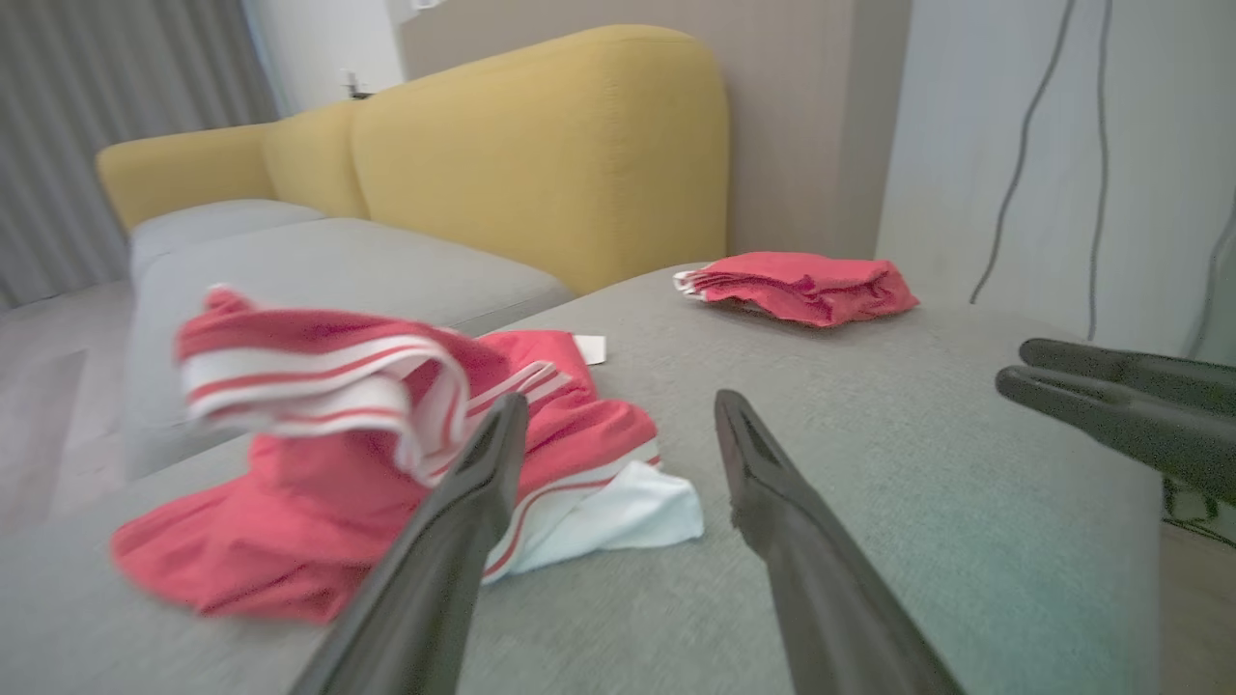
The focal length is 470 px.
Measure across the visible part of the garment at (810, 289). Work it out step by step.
Actual size ≈ 21.2 cm
Edge pixels: (674, 277), (916, 299)
Apparent size = √((916 − 674)² + (299 − 277)²) = 243 px
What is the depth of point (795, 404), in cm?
29.5
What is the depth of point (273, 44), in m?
2.46
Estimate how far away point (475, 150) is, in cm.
88.9
